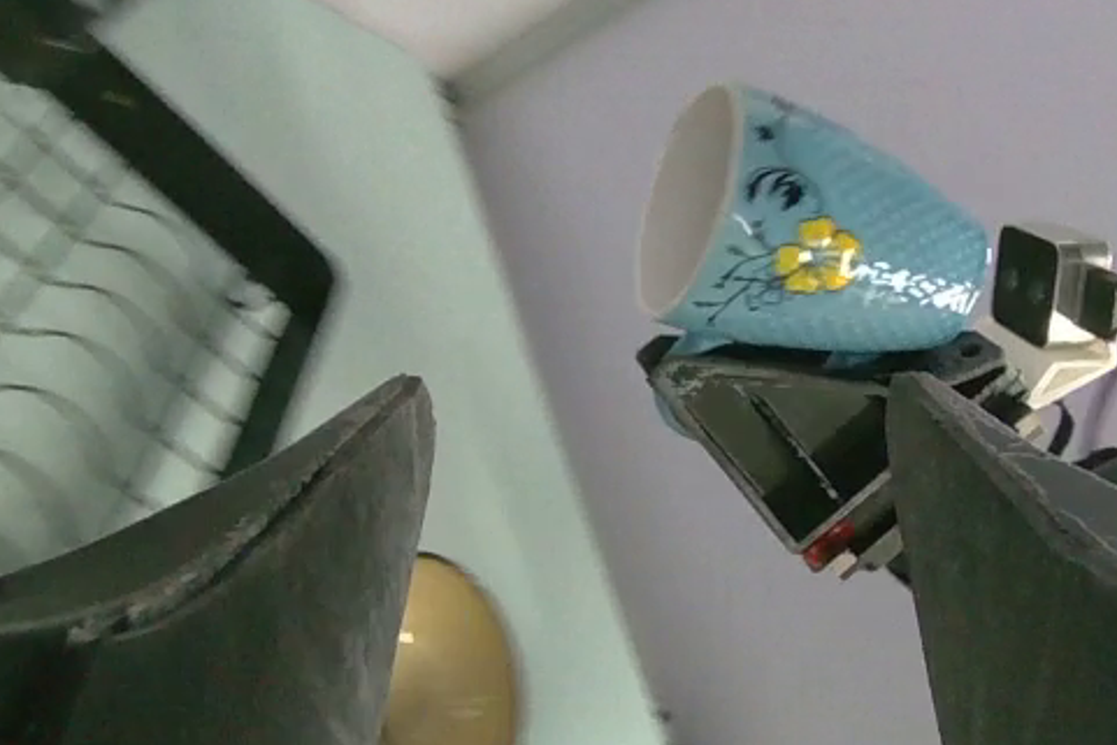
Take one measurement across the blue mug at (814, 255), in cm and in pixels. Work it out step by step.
True size ≈ 7.4 cm
Edge pixels: (812, 348), (818, 116)
Size in pixels = √((818 − 812)² + (348 − 116)²) = 232 px
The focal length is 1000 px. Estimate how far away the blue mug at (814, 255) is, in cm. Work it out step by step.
Depth = focal length × true size / size in pixels = 1000 × 7.4 / 232 = 31.9 cm
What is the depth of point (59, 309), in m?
0.47
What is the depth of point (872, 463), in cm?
34.6
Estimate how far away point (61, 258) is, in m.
0.48
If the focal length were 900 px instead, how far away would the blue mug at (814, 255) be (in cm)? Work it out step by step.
Depth = focal length × true size / size in pixels = 900 × 7.4 / 232 = 28.7 cm
